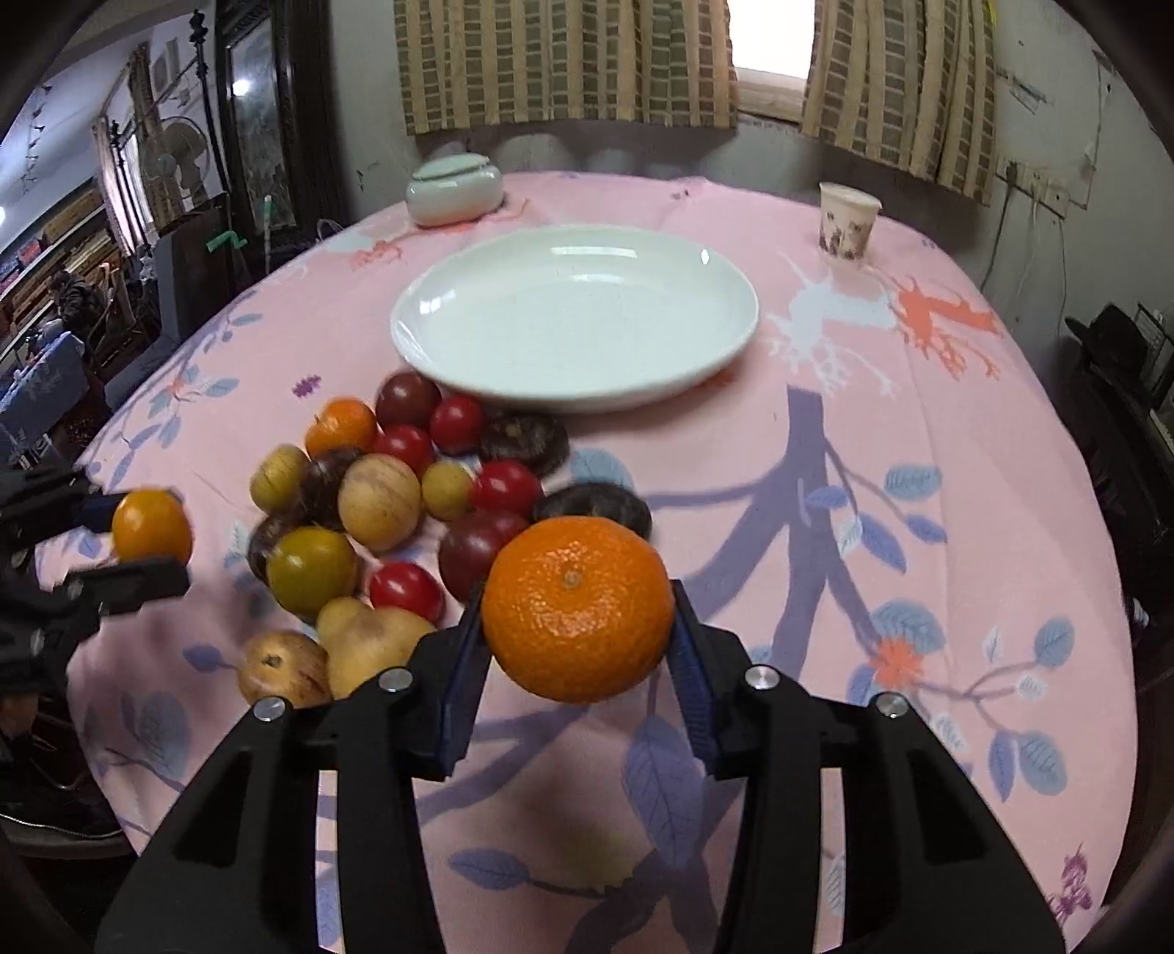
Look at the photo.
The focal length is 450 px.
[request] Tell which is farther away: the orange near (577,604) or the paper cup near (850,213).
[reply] The paper cup is deeper.
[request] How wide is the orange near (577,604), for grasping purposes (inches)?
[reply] My estimate is 1.7 inches.
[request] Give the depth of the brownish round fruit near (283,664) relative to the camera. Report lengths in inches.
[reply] Approximately 5.2 inches.
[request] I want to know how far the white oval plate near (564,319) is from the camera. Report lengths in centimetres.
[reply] The camera is 31.4 centimetres from the white oval plate near (564,319).
